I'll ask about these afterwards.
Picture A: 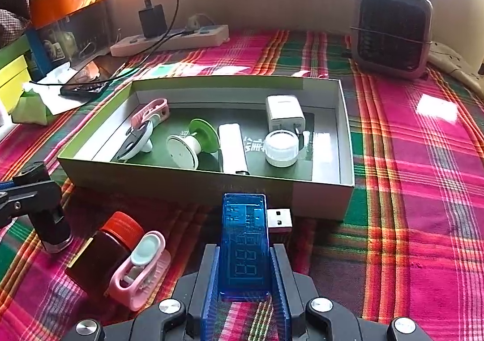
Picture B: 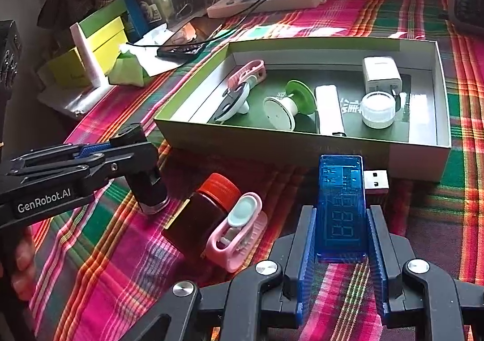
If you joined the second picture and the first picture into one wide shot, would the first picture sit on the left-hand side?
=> no
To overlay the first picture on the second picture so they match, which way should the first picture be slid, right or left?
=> right
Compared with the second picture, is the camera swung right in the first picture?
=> yes
